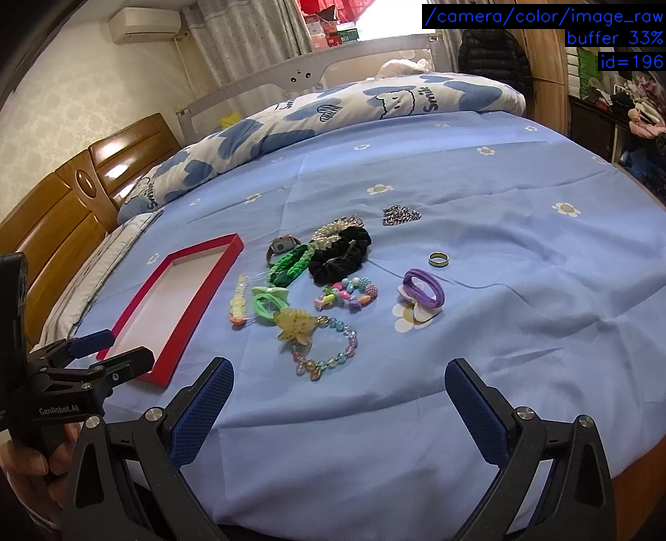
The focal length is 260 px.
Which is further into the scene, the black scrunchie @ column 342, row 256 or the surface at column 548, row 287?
The black scrunchie @ column 342, row 256
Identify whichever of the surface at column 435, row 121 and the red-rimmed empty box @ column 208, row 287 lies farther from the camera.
The surface at column 435, row 121
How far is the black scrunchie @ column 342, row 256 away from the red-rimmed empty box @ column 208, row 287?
19.6 centimeters
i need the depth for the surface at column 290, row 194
53.3 centimeters
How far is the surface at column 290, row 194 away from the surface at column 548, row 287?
50.8 centimeters
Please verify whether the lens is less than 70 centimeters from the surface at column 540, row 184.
Yes
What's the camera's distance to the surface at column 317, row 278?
30.0 centimeters
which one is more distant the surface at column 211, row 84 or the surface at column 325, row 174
The surface at column 211, row 84
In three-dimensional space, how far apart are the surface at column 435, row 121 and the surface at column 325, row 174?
52.6 centimeters
